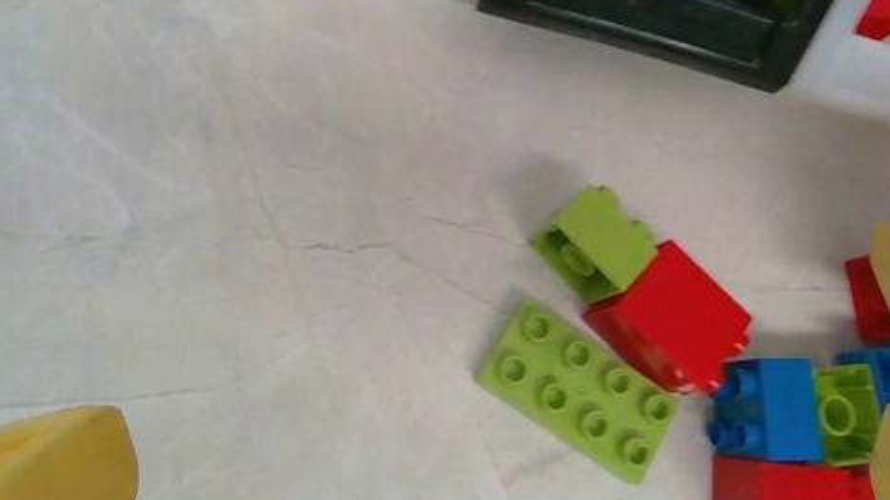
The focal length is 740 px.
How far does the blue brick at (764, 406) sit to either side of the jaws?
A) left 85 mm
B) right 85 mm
B)
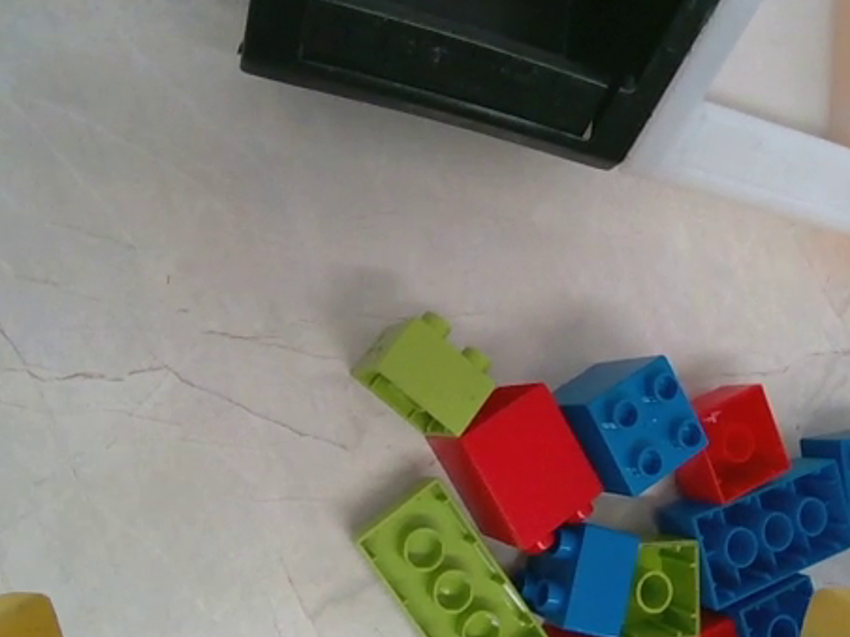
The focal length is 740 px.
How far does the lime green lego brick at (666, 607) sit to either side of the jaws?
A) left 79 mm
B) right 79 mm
B)
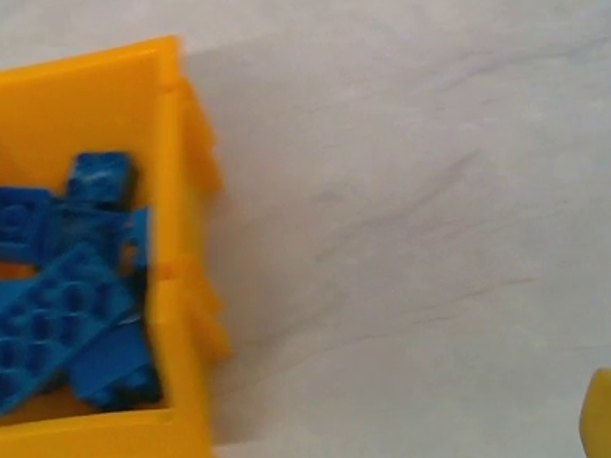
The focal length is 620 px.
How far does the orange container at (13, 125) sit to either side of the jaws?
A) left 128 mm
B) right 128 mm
A)
